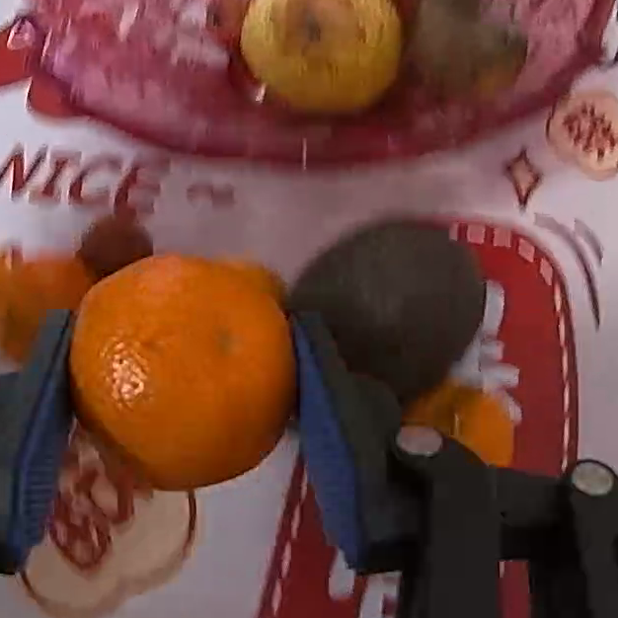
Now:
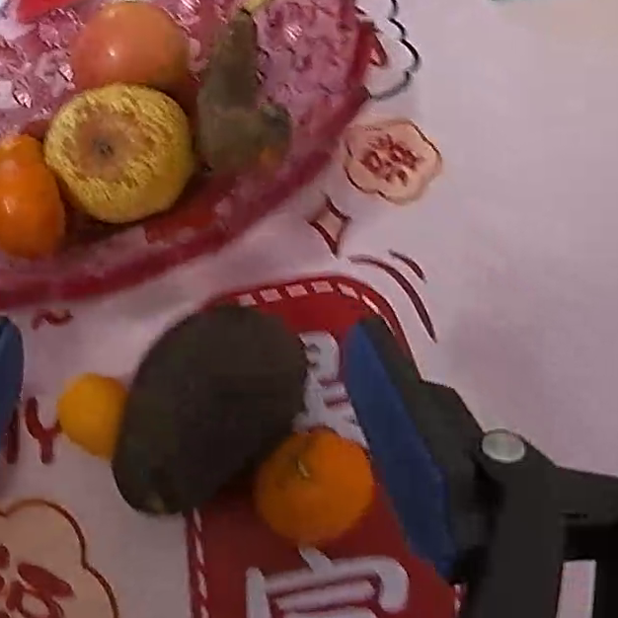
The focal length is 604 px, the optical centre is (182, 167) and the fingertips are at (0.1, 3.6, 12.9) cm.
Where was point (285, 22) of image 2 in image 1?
out of view
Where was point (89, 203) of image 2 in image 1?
[280, 83]
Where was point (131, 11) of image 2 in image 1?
out of view
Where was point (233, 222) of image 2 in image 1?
[432, 141]
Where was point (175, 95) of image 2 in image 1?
out of view
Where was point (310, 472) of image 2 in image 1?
[459, 425]
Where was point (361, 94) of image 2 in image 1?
[593, 48]
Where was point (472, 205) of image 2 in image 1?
out of view
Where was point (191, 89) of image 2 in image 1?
out of view
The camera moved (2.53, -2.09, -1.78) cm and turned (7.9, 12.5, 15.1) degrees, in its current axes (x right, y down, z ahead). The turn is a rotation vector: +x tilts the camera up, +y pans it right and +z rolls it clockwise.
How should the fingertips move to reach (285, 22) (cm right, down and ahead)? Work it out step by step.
Same point in image 1: out of view, so can't triangulate
Depth ≈ 32.6 cm
Right of the camera ≈ 5.7 cm
Down from the camera ≈ -8.1 cm
From the fingertips = (right, down, depth) - fingertips = (5.7, -8.1, 32.6) - (0.1, 3.6, 12.9) = (5.6, -11.7, 19.7) cm
Between the fingers? no
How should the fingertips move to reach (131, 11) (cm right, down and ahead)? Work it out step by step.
Same point in image 1: out of view, so can't triangulate
Depth ≈ 32.5 cm
Right of the camera ≈ -2.8 cm
Down from the camera ≈ -8.6 cm
From the fingertips = (right, down, depth) - fingertips = (-2.8, -8.6, 32.5) - (0.1, 3.6, 12.9) = (-2.9, -12.2, 19.6) cm
Between the fingers? no
